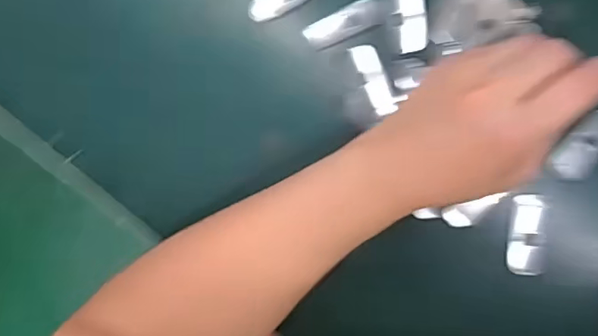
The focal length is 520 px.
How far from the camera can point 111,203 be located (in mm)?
364

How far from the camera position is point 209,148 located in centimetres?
35.4

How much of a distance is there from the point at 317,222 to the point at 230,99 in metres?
0.11

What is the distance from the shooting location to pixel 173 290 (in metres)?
0.33

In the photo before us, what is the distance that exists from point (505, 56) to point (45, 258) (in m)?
1.47

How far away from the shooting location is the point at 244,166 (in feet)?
1.16

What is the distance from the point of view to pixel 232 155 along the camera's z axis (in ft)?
1.16

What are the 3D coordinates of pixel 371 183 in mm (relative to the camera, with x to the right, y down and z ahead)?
(39, 8, 285)

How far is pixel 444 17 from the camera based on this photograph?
33.2 centimetres

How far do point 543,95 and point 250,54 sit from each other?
186mm

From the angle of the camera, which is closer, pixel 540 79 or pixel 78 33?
pixel 540 79

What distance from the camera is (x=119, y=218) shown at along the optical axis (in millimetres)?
367

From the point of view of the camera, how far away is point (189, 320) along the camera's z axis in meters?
0.33

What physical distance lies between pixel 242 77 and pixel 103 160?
11.5 centimetres

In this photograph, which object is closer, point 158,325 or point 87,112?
point 158,325

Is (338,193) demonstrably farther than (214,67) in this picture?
No

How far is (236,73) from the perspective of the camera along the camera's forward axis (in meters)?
0.35

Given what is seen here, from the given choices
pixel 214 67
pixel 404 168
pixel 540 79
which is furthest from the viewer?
pixel 214 67

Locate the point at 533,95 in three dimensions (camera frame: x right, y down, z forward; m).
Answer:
(0.107, -0.034, 0.242)

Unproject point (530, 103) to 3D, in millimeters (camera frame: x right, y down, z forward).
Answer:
(106, -30, 240)

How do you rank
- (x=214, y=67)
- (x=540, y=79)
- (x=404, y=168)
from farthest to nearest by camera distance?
(x=214, y=67), (x=404, y=168), (x=540, y=79)

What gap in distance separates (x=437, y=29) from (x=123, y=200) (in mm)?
241

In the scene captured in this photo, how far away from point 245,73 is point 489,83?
0.16m
